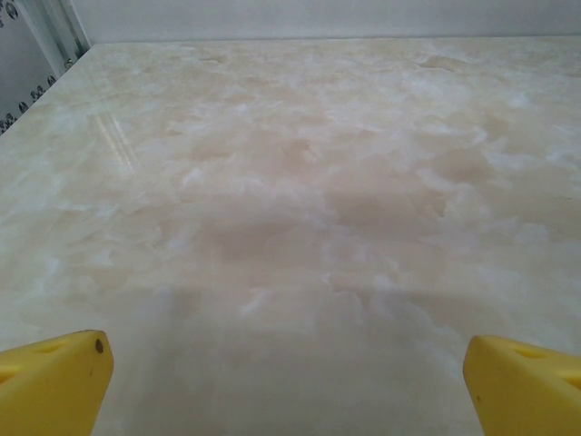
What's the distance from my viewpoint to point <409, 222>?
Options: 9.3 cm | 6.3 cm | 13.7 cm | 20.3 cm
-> 20.3 cm
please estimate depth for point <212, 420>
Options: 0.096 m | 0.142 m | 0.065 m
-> 0.142 m
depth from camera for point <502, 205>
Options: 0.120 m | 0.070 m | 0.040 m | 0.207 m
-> 0.207 m
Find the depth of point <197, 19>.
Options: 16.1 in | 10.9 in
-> 16.1 in
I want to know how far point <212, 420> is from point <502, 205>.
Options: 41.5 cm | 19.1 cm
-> 19.1 cm
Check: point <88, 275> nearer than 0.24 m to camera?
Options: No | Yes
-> Yes
